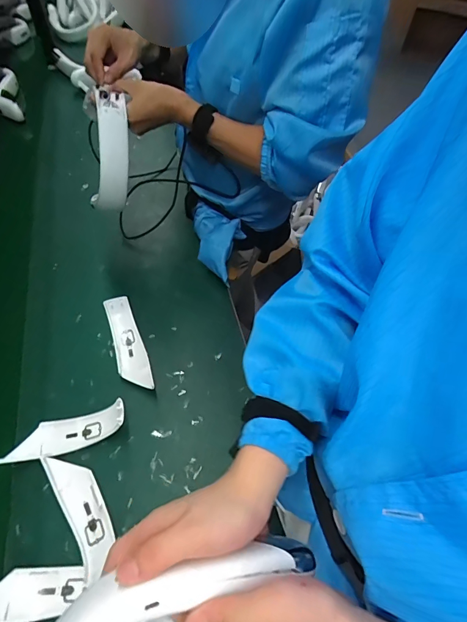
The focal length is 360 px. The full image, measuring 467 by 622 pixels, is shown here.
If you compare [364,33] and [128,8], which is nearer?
[364,33]

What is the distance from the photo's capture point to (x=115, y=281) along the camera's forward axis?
750 mm

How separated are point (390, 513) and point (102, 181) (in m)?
0.575

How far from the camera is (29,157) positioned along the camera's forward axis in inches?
38.47

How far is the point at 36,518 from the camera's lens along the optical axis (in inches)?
19.45

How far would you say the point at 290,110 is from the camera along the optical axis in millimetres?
480

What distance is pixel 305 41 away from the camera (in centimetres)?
43.2

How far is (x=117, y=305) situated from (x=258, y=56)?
0.447m

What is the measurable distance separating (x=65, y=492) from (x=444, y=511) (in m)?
0.482

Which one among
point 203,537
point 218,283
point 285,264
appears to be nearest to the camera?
point 203,537

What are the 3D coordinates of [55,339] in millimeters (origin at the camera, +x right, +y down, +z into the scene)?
(-326, 52, 653)

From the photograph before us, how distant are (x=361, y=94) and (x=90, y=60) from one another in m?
0.424

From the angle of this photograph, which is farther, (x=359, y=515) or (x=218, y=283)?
(x=218, y=283)

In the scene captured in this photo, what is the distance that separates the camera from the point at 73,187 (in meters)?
0.919

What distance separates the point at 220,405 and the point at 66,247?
503 mm

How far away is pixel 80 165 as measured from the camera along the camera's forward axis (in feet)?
3.143

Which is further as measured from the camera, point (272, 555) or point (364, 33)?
point (364, 33)

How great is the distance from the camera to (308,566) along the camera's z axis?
27.4 centimetres

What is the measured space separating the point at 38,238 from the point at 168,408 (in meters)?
0.511

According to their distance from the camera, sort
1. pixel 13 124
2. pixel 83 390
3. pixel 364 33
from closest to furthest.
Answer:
pixel 364 33 < pixel 83 390 < pixel 13 124

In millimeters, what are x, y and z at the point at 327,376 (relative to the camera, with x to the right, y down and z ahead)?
(78, 55, 298)

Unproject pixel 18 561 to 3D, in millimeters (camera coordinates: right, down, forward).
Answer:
(-283, 329, 469)

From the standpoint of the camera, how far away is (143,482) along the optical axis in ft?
1.725
